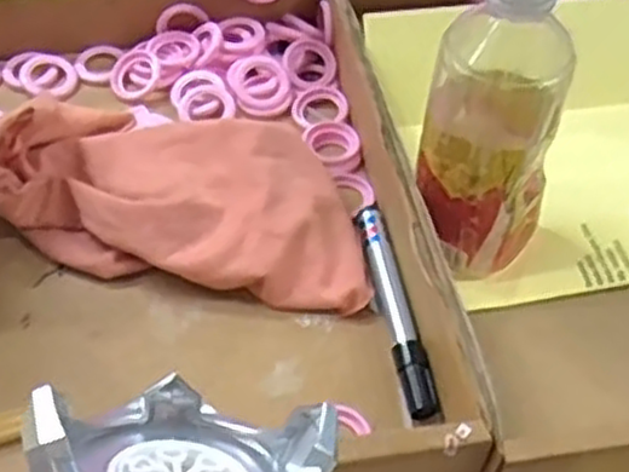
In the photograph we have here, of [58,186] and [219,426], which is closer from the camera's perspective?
[219,426]

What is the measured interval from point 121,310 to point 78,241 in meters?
0.052

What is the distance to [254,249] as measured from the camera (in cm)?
48.1

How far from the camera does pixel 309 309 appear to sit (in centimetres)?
48.0

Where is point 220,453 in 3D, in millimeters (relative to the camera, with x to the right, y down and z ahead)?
(-26, 59, 239)

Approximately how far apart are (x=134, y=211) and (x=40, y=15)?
0.208m

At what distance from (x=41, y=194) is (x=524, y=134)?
28.2 cm

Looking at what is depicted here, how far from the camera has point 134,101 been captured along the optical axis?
0.589 meters

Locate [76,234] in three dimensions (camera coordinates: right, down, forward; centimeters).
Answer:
(-13.7, -0.1, 50.5)

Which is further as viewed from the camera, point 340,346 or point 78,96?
point 78,96

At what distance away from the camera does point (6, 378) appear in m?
0.452

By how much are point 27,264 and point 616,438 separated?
0.325 meters

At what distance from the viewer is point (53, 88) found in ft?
1.955

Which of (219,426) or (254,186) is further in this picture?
(254,186)

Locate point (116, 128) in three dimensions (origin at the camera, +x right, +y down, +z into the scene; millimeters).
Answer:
(-124, -67, 549)

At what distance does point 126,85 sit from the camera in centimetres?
60.0

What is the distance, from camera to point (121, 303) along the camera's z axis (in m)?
0.484

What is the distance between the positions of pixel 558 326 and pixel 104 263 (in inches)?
9.96

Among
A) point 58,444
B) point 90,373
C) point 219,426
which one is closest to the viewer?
point 58,444

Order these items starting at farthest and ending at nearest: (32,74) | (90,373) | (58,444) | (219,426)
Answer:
(32,74)
(90,373)
(219,426)
(58,444)

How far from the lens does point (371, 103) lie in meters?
0.533

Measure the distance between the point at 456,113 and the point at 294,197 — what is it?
0.360 ft

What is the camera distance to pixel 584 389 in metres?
0.455
